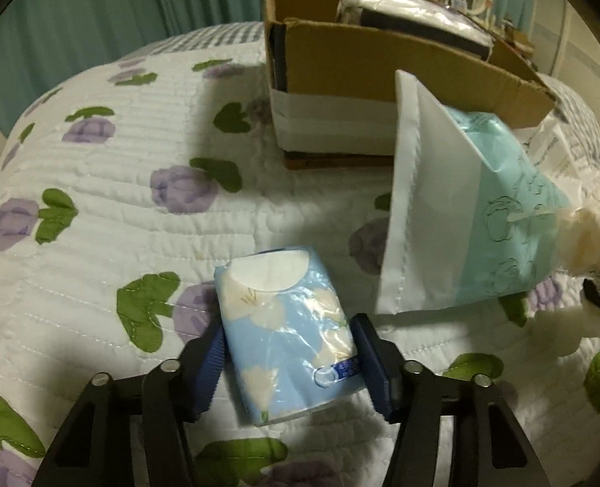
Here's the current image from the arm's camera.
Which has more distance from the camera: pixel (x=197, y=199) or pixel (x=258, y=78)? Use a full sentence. Of pixel (x=258, y=78) and pixel (x=197, y=199), the camera is farther from pixel (x=258, y=78).
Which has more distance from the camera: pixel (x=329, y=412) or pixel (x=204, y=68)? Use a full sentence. Of pixel (x=204, y=68) and pixel (x=329, y=412), the camera is farther from pixel (x=204, y=68).
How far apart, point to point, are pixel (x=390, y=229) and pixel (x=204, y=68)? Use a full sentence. Taking depth into account, pixel (x=390, y=229) and pixel (x=204, y=68) are 27.8 centimetres apart.
